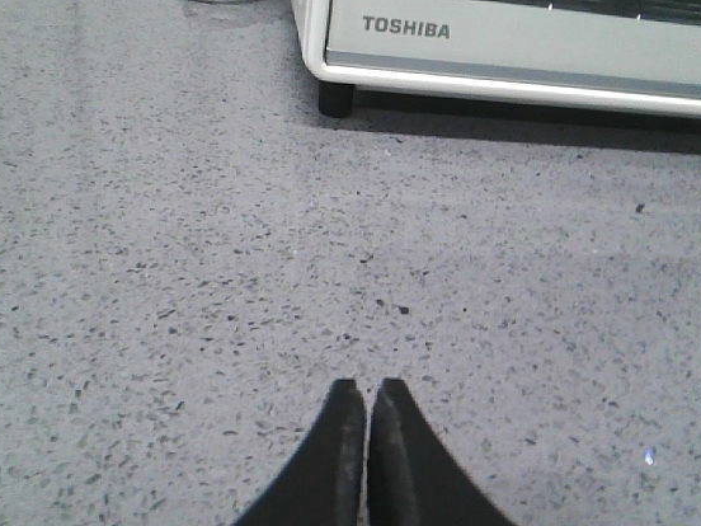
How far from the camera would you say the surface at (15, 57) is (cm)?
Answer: It's about 33 cm away.
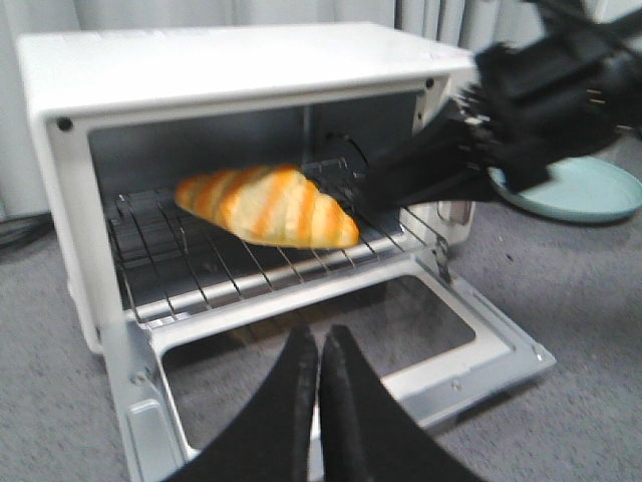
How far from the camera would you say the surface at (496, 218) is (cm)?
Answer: It's about 61 cm away.
